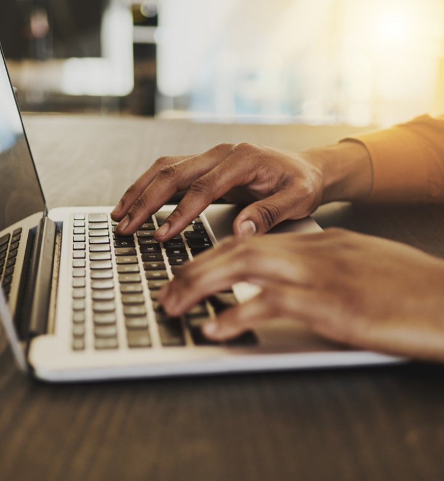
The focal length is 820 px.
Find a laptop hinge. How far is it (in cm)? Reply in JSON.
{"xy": [37, 282], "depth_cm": 65.0}
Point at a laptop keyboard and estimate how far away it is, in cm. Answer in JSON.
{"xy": [133, 285], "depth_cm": 65.9}
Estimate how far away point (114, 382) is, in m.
0.572
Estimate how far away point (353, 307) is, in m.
0.571
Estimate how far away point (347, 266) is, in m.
0.599
